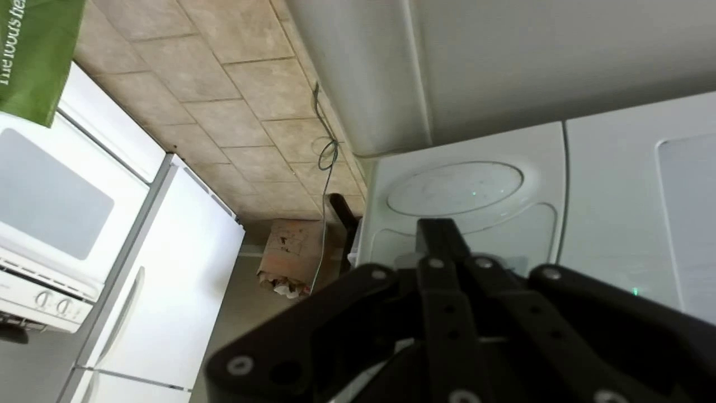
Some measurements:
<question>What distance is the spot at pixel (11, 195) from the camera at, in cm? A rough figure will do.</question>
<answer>The distance from the camera to the spot at pixel (11, 195) is 141 cm.</answer>
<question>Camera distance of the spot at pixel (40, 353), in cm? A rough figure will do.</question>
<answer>Looking through the camera, the spot at pixel (40, 353) is about 166 cm away.</answer>
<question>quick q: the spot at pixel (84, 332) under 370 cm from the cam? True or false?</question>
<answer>true</answer>
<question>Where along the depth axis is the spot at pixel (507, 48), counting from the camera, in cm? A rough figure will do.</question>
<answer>The range from the camera to the spot at pixel (507, 48) is 17 cm.</answer>
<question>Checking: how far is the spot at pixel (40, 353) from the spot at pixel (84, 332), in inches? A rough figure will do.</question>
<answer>The vector from the spot at pixel (40, 353) to the spot at pixel (84, 332) has a length of 7 in.</answer>
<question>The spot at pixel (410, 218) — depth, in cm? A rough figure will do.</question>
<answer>Looking through the camera, the spot at pixel (410, 218) is about 19 cm away.</answer>
